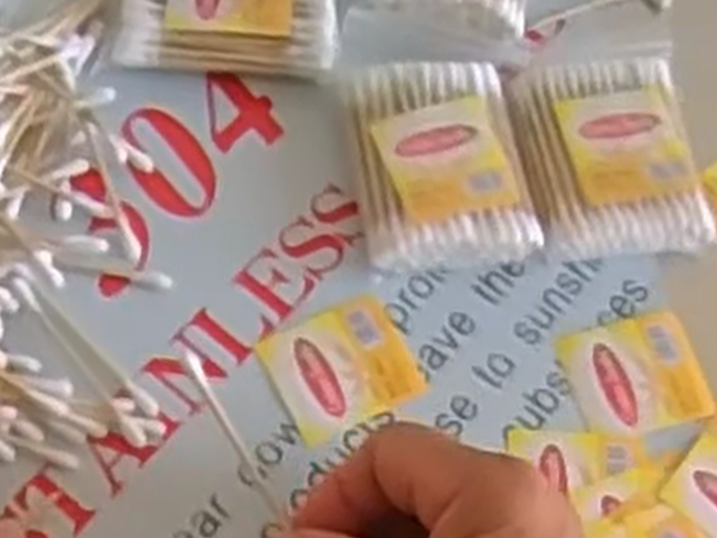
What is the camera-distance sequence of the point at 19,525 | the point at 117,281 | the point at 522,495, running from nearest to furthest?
the point at 522,495, the point at 19,525, the point at 117,281

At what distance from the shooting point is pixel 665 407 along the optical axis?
42.4 cm

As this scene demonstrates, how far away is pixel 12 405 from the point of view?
1.298 feet

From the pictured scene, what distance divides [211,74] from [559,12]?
133 mm

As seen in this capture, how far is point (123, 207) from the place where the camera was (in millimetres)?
444

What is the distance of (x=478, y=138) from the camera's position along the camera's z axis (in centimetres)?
44.9

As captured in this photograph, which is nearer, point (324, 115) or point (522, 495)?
point (522, 495)

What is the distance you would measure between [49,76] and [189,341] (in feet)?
0.338

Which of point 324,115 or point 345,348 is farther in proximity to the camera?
point 324,115

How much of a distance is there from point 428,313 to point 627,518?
0.299 feet

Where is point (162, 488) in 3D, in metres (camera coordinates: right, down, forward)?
(-0.059, 0.066, 0.402)

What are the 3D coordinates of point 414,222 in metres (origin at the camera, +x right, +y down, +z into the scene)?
(0.018, -0.015, 0.432)

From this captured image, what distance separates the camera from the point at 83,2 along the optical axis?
475 mm

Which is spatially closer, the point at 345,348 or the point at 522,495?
the point at 522,495

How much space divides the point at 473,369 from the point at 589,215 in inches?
2.61

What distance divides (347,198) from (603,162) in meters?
0.088

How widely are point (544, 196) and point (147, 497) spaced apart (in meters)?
0.165

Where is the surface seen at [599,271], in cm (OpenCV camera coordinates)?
(8.1, 0.1, 44.9)

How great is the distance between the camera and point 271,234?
44.8 centimetres

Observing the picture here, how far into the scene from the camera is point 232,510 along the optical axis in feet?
1.309

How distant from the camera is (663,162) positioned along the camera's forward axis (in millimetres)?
452

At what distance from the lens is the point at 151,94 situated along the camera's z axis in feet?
1.547

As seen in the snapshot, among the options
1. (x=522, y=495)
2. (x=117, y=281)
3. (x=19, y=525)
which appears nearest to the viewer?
(x=522, y=495)
